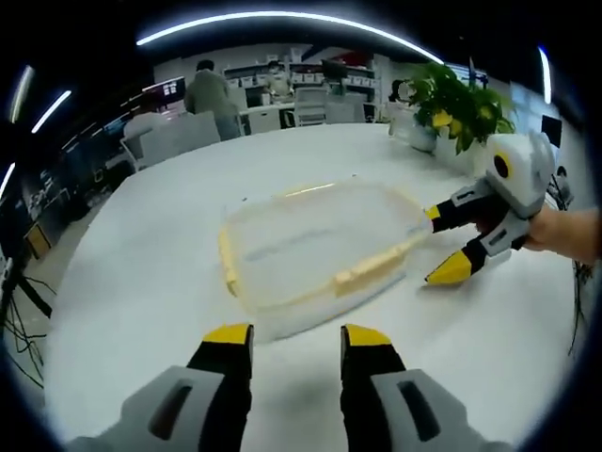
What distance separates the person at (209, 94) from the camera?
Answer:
1649 millimeters from the camera.
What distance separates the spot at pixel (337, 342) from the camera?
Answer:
151 millimeters from the camera.
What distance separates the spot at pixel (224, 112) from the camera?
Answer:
1849 millimeters from the camera.
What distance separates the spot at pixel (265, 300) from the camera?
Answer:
184 millimeters from the camera.
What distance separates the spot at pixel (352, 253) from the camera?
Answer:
229 millimeters from the camera.
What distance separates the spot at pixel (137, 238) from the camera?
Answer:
278 millimeters from the camera.
